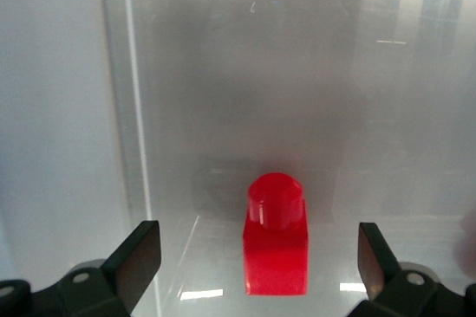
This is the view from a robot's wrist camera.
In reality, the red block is 0.031 m wide.
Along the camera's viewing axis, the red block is 0.156 m out.
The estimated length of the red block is 0.059 m.
